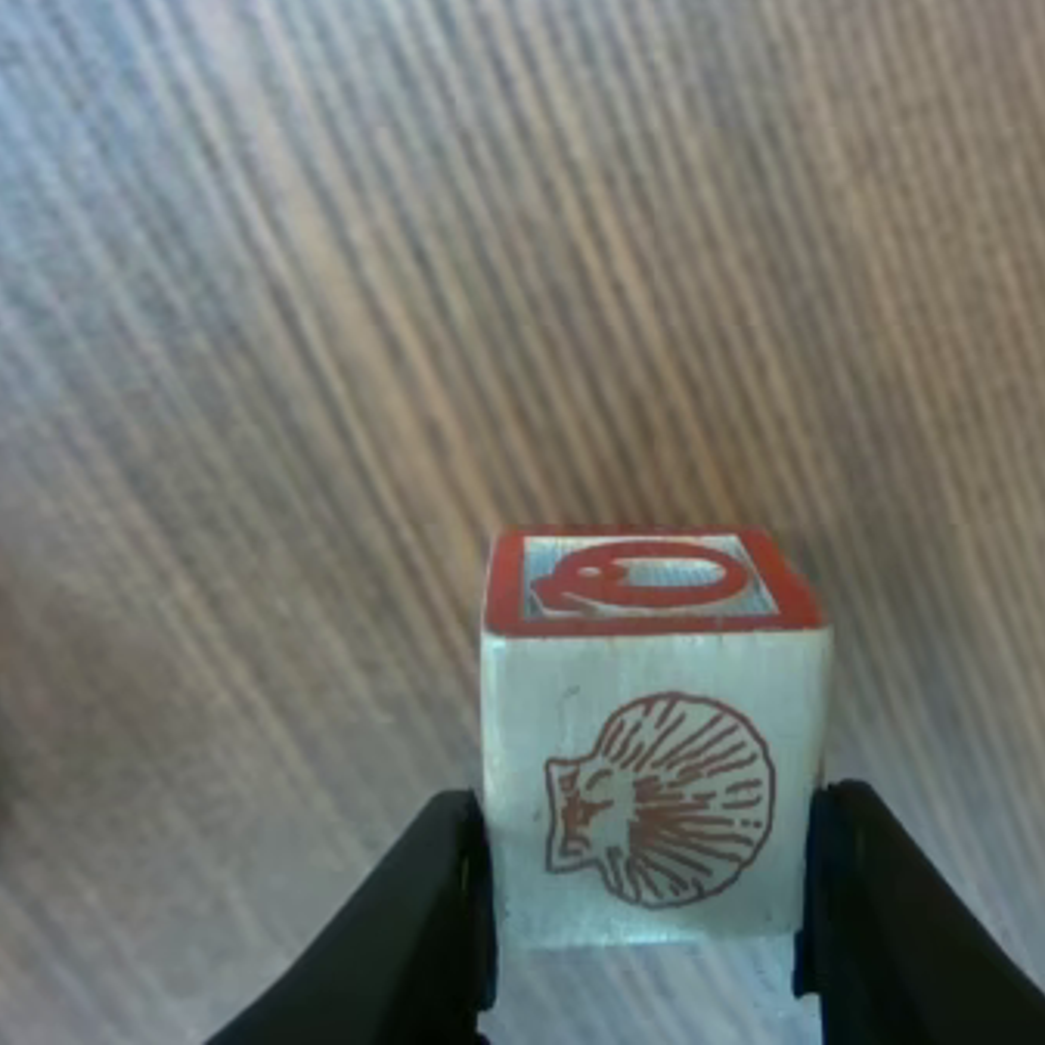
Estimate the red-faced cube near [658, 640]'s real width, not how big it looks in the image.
1 inch
